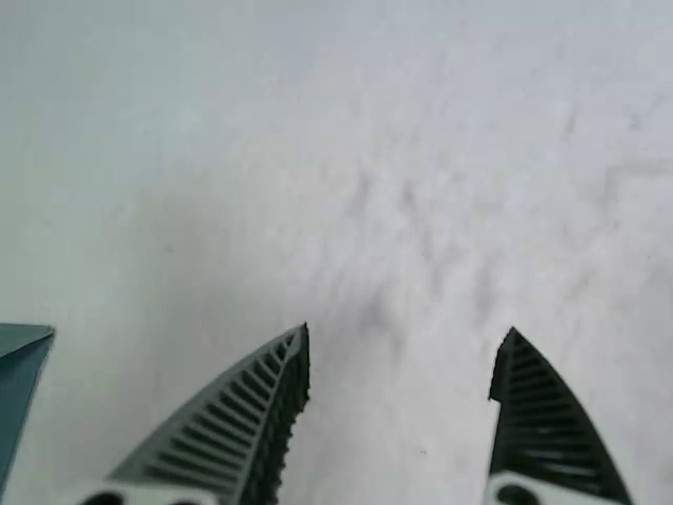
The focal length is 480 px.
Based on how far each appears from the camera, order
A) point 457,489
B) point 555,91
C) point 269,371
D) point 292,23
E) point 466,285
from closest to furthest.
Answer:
point 269,371, point 457,489, point 466,285, point 555,91, point 292,23

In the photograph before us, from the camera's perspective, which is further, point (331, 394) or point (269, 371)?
point (331, 394)

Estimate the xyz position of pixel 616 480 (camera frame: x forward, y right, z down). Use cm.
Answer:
(8.1, 4.9, 3.9)

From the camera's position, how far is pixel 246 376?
106 mm

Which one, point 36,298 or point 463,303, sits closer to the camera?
point 463,303

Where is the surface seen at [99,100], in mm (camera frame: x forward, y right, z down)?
(226, -107, -69)

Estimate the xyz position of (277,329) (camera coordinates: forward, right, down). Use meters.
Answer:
(0.176, -0.018, 0.030)

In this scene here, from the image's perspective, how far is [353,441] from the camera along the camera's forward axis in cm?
15.8

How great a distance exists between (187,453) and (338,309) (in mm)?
95

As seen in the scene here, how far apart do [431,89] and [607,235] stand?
0.288ft

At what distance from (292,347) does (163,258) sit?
98 millimetres

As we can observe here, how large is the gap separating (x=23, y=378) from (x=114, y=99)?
12.8 cm

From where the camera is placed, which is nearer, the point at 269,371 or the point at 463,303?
the point at 269,371

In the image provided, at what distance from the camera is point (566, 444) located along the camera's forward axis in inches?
3.51

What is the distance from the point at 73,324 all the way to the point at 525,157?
18.7 centimetres

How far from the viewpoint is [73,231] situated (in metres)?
0.205

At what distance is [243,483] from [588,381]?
0.121m

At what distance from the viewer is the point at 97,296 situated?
0.631ft

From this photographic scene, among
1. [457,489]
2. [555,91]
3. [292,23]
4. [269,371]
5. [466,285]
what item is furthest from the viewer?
[292,23]

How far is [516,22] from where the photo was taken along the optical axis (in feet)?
0.669

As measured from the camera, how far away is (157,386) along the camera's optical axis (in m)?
0.176

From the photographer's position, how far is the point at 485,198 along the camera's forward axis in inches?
7.07

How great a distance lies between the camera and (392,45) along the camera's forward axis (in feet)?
0.691
